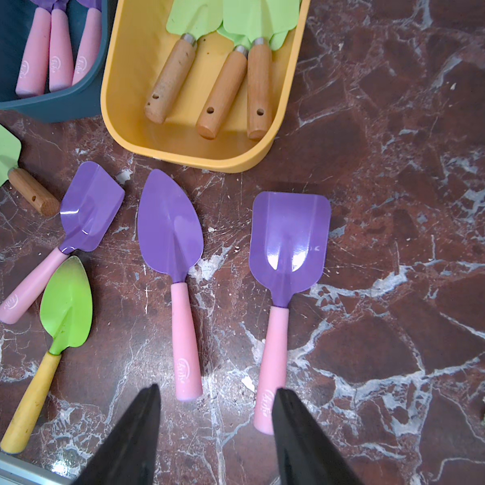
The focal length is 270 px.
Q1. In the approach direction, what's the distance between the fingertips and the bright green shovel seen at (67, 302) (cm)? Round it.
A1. 20 cm

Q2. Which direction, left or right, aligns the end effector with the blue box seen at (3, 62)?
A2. left

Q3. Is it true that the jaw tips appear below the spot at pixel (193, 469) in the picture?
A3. no

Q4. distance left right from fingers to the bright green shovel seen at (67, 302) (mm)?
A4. 177 mm left

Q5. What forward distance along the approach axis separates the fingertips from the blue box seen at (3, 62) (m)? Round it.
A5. 0.30 m

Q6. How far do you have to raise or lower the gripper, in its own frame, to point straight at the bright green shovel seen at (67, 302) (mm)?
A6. 114 mm down

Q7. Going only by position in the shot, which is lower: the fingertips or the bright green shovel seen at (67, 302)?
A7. the fingertips

